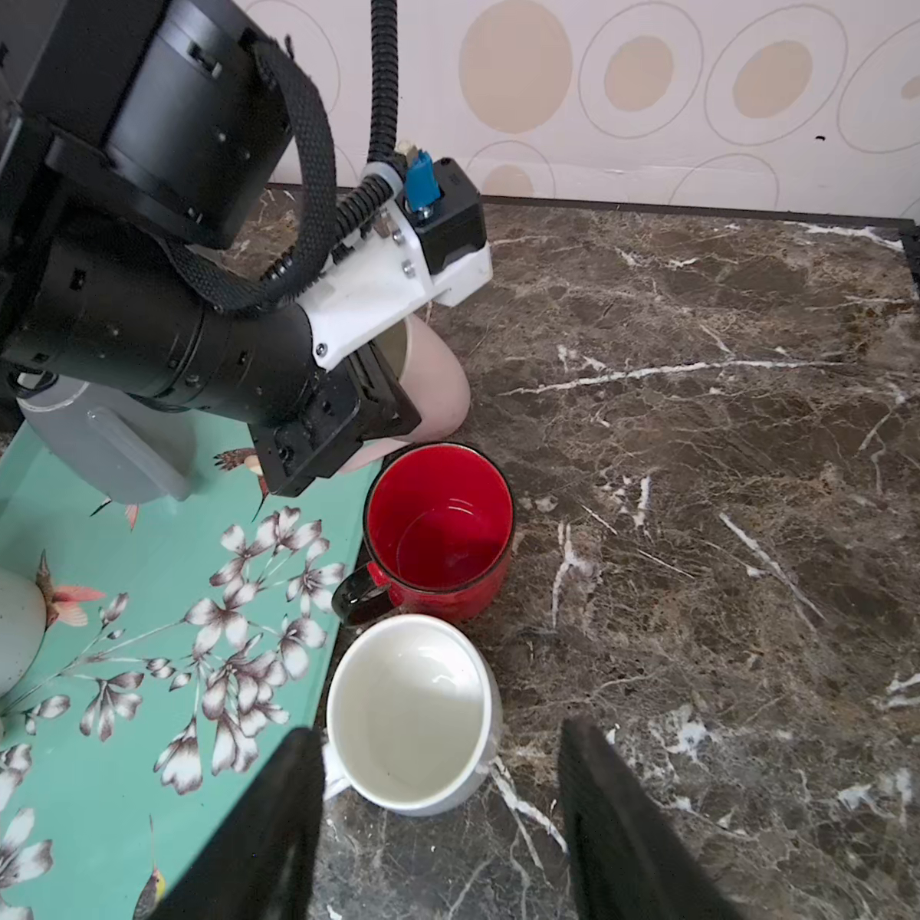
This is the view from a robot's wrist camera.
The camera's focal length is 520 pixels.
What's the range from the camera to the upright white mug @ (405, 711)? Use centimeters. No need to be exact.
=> ~26 cm.
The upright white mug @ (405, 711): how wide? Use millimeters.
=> ~85 mm.
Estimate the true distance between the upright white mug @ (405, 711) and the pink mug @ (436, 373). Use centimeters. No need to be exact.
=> ~20 cm.
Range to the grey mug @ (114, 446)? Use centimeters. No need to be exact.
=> ~34 cm.
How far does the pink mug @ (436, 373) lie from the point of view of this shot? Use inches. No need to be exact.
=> ~14 in.
